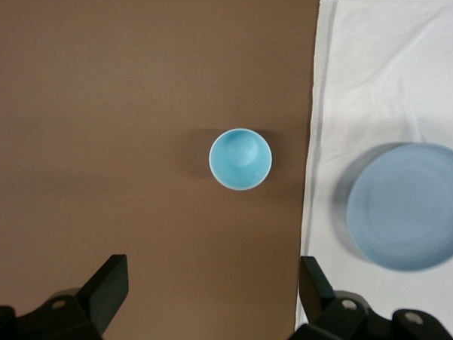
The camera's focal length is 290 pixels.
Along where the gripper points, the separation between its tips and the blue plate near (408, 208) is 28 centimetres.
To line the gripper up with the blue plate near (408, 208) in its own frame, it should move 28 centimetres right and 3 centimetres down.
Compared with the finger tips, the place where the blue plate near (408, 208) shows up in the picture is higher.
